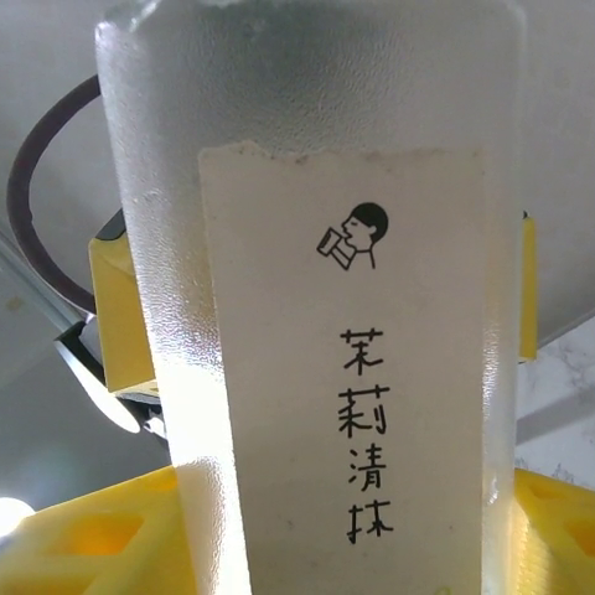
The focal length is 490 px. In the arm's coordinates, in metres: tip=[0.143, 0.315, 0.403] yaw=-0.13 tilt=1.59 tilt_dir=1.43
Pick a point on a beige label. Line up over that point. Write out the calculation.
Beige label: at (348, 257)
Spot straight below the gripper: below the picture
Gap right in the picture ≈ 0.027 m
Gap up in the picture ≈ -0.018 m, ignoring height (the point only appears above the landing spot because of the viewpoint)
Picture right, in the arm's axes = (cos(yaw), sin(yaw)) = (cos(-0.13), sin(-0.13)) = (0.992, -0.130)
Picture up, in the arm's axes = (-sin(yaw), cos(yaw)) = (0.130, 0.992)
Move = gap right × picture right + gap up × picture up = 0.027 × (0.992, -0.130) + (-0.018) × (0.130, 0.992) = (0.024, -0.021) m
New position = tip + move = (0.143, 0.315) + (0.024, -0.021) = (0.167, 0.294) m
Length of the move = √(0.024² + (-0.021)²) = 0.032 m
Lined up before the move (within 0.02 m)? 0.032 ≥ 0.02, so no
